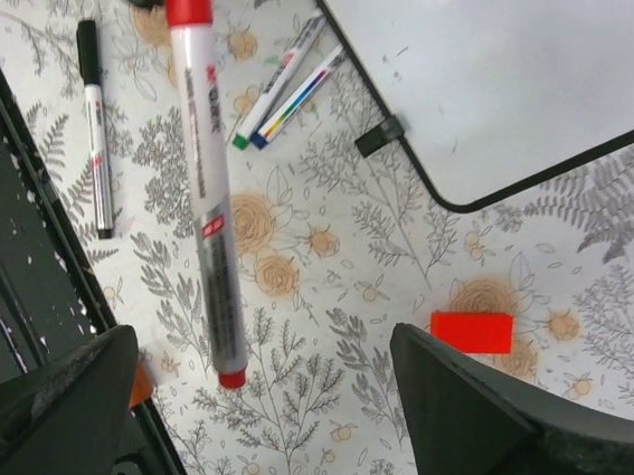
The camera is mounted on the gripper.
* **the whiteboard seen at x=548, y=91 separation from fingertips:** 19.3 cm
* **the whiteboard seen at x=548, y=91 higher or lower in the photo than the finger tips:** higher
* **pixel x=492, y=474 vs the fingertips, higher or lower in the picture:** lower
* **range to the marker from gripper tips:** 4.8 cm
